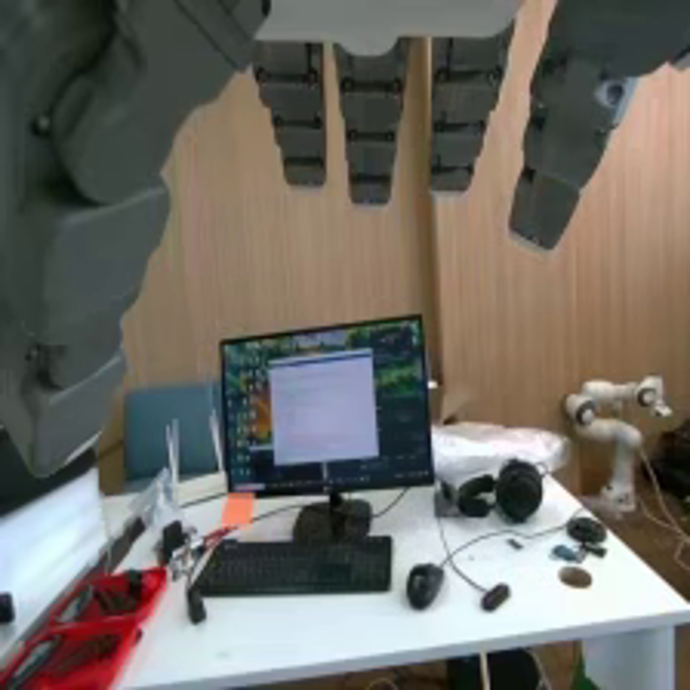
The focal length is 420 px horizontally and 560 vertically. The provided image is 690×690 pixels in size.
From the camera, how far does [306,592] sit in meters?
0.89

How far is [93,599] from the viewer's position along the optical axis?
0.93 meters

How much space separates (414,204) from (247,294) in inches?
48.11

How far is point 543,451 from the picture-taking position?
1.16 metres

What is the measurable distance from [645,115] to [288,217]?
237.7cm

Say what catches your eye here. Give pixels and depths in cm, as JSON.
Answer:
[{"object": "white desk", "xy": [340, 633], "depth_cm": 78.1}, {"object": "black monitor", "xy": [328, 408], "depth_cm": 109.7}]

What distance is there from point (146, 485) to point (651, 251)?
340.9cm

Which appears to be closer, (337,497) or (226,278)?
(337,497)

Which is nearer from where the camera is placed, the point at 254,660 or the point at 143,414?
the point at 254,660

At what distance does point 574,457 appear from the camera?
2736mm

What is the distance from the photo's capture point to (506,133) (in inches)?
101.27

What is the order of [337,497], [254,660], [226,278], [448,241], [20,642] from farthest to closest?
[226,278], [448,241], [337,497], [20,642], [254,660]

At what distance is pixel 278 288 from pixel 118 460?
53.27 inches

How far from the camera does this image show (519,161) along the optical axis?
2591 mm

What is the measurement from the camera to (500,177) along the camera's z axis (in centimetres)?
257.9

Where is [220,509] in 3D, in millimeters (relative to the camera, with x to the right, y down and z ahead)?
(-396, 384, 1293)

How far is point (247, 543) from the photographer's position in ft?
3.48

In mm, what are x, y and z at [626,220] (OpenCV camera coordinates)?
(1822, -611, 2749)
